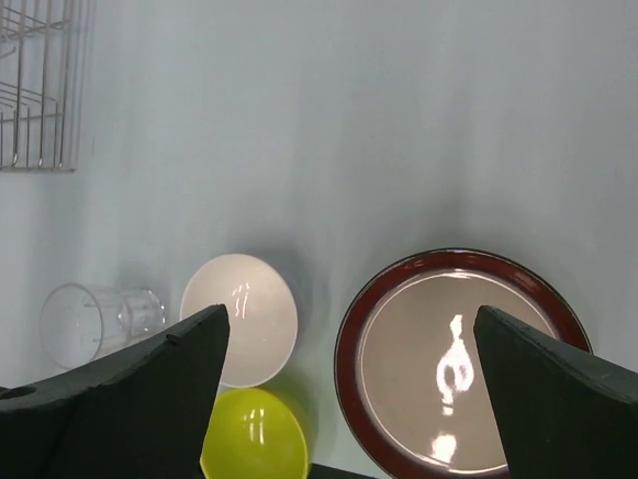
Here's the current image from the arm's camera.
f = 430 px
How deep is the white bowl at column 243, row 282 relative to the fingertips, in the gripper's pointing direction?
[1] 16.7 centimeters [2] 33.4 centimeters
1

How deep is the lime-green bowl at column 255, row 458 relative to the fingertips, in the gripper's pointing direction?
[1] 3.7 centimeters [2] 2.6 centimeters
2

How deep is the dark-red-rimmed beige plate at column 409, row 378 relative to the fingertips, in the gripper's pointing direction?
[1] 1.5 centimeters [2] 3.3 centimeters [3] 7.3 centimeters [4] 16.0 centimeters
3

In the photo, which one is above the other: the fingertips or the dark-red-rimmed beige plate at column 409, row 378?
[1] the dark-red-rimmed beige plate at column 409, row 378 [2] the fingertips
2

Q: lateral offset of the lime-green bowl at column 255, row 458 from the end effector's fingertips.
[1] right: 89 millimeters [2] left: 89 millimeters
2

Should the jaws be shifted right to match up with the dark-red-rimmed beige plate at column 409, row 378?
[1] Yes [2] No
1

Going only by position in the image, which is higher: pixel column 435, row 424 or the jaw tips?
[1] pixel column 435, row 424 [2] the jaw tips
2

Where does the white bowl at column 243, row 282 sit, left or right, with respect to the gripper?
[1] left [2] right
1

